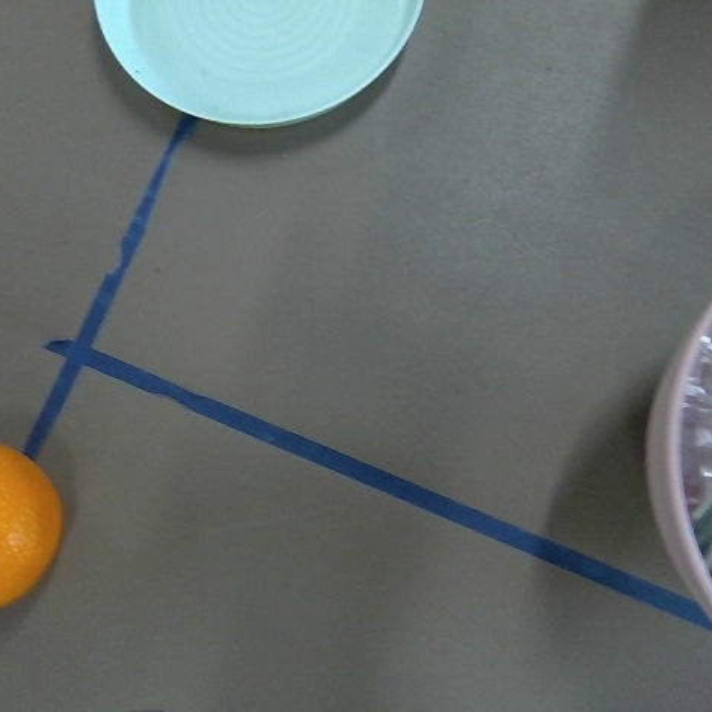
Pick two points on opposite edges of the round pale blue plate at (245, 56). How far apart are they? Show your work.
Real span: about 15.5 cm
Opposite edges: (116, 57), (394, 57)
Span in the image = 394 - 116 = 278 px
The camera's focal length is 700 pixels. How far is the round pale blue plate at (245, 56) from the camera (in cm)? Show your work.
Distance = focal length * real span / span in the image = 700 * 15.5 / 278 = 39.0 cm
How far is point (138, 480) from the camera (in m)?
0.36
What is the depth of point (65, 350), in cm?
37.3
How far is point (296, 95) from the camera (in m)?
0.39
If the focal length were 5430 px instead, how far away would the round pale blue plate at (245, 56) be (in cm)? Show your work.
Distance = focal length * real span / span in the image = 5430 * 15.5 / 278 = 302.8 cm
